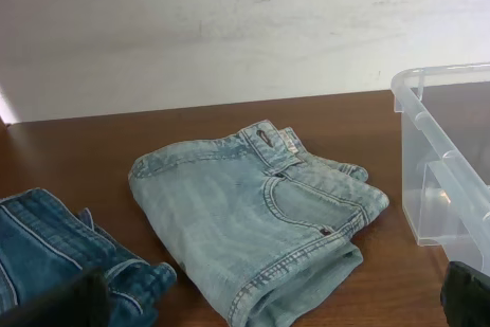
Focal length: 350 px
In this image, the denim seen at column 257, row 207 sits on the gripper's left.
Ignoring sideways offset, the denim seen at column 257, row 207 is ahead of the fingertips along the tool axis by 21 cm.
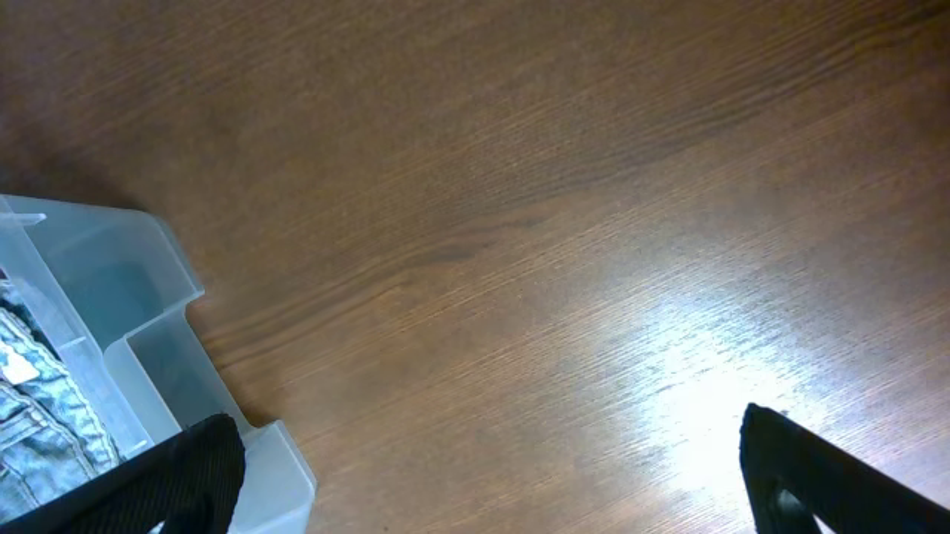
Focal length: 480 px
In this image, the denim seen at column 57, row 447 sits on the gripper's left.
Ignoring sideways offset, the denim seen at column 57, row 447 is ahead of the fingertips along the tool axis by 11 cm.
